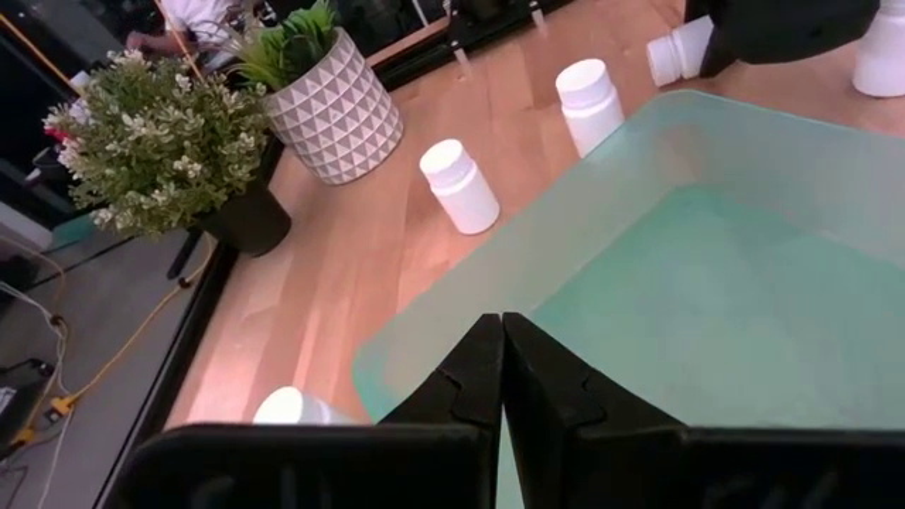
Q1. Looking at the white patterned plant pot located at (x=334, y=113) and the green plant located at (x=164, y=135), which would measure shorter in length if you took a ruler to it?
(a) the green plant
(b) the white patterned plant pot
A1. (b) the white patterned plant pot

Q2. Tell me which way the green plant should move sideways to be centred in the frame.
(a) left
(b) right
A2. (b) right

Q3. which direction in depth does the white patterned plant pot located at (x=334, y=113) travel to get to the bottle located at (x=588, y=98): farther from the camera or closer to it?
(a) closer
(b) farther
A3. (a) closer

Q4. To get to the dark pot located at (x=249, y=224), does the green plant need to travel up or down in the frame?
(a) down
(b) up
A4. (a) down

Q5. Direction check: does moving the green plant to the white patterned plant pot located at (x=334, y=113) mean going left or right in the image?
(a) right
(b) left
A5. (a) right

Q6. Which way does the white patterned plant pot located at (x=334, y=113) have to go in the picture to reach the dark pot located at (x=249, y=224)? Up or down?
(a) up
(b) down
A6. (b) down

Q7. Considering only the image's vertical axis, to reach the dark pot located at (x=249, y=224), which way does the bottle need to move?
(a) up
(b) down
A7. (b) down

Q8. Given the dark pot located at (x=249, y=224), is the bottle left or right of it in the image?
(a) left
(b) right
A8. (b) right

